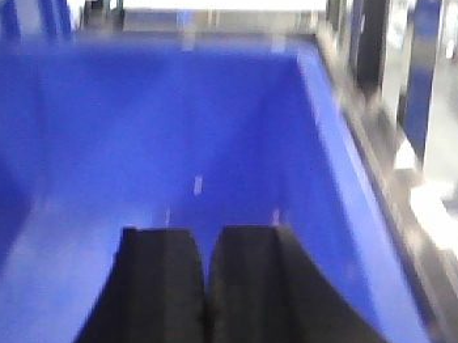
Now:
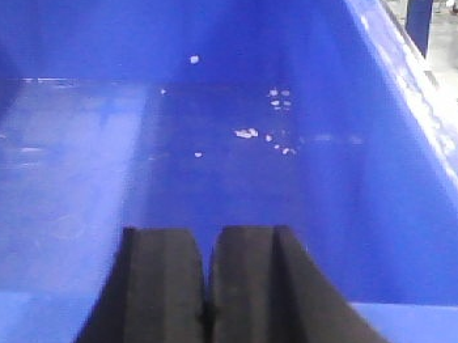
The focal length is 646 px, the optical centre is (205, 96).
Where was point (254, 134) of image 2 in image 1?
hidden
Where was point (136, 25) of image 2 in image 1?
[142, 154]
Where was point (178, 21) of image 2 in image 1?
[182, 151]
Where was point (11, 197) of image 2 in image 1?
out of view
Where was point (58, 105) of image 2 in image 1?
[65, 235]
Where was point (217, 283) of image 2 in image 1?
on the gripper
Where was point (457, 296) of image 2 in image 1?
out of view
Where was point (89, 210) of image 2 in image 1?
out of view
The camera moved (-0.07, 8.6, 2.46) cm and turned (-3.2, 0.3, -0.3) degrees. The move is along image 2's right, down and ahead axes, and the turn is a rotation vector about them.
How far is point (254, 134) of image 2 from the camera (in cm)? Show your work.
In image 1: hidden, so can't triangulate
Depth ~ 53.5 cm
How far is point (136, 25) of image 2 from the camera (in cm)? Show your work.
In image 1: (142, 154)
Lens distortion: small
Corrected for the turn = (142, 154) rotated by (3.2, -0.3, 0.3) degrees = (139, 117)
Parallax in y = 117 - 25 = 92 px
Pixels from centre = 117 - 96 = 21 px
Depth = (focal length * move down - pixels from centre * move ahead) / parallax = (646 * 8.6 - 21 * 2.46) / 92 = (5555.6 - 51.66) / 92 = 5503.94 / 92 = 59.8 cm
